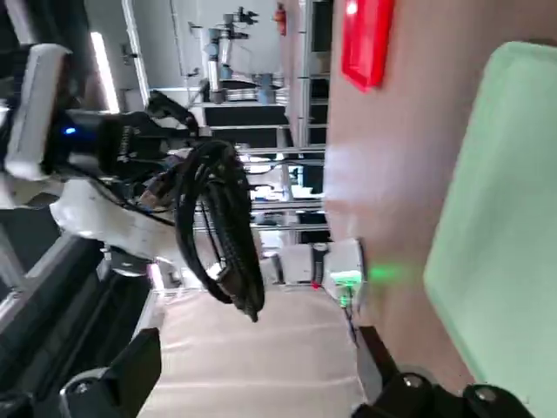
Horizontal alignment with the pale green tray at (492, 265) requires moving which way, left or right?
Right, as far as I can tell.
Along the gripper's axis, how far is the pale green tray at (492, 265) ahead of the jaws?
Around 24.7 cm forward.
